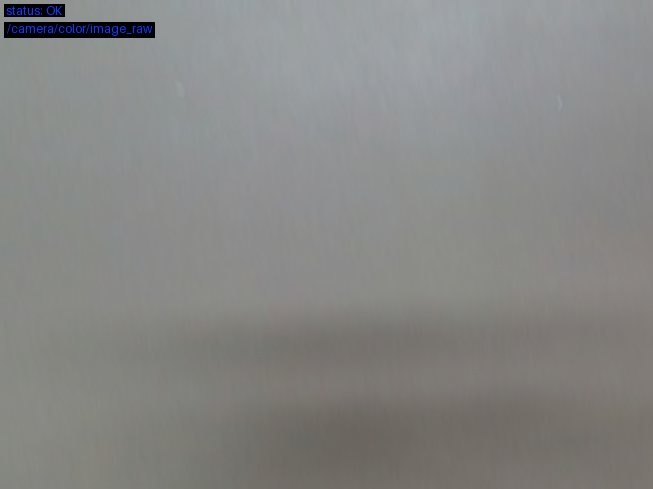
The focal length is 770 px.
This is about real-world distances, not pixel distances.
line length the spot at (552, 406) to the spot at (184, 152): 34 centimetres
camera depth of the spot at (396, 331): 58 centimetres
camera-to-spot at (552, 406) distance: 58 centimetres
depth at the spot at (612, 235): 56 centimetres
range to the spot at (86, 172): 58 centimetres
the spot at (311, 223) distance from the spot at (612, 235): 23 centimetres
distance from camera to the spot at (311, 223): 58 centimetres
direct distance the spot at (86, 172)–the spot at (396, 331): 25 centimetres
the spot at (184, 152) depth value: 58 centimetres
